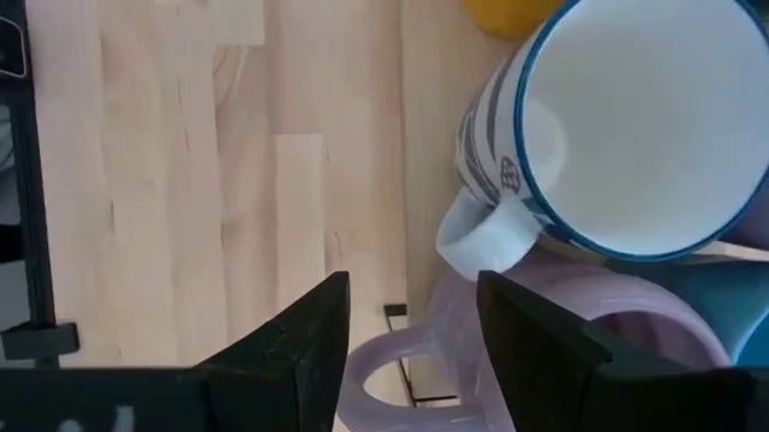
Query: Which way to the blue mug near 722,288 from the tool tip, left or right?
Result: The answer is right.
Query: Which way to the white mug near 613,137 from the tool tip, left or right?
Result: The answer is right.
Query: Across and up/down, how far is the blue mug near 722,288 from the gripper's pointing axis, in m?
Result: Move 0.125 metres right and 0.024 metres down.
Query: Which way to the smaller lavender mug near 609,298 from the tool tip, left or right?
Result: The answer is right.
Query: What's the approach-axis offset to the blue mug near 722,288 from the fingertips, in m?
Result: About 0.037 metres, forward only.
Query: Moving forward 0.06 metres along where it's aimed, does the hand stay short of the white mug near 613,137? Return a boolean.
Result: False
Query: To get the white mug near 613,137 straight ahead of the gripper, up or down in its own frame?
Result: The gripper should go up.
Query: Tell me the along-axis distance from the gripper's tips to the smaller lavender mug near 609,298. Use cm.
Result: Something like 0.7 centimetres.
